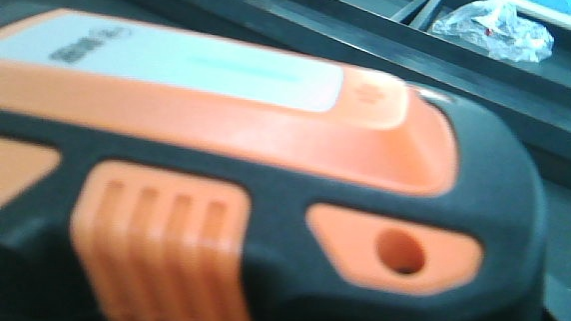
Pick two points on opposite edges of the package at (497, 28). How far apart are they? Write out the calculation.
True size ≈ 27.3 cm
Edges: (455, 11), (551, 51)
Size in the image = √((551 − 455)² + (51 − 11)²) = 104 px
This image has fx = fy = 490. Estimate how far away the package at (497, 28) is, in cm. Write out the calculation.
Depth = focal length × true size / size in the image = 490 × 27.3 / 104 = 128.6 cm
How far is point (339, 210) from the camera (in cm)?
6.4
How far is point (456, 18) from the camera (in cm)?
136.1
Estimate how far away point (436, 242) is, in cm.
6.1
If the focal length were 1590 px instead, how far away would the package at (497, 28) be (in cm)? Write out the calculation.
Depth = focal length × true size / size in the image = 1590 × 27.3 / 104 = 417.4 cm
